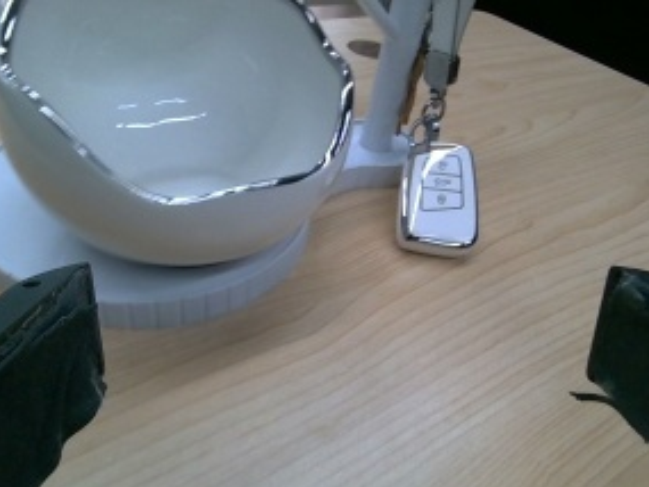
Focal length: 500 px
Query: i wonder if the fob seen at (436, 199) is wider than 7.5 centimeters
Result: no
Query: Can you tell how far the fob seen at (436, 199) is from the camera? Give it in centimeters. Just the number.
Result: 25.7
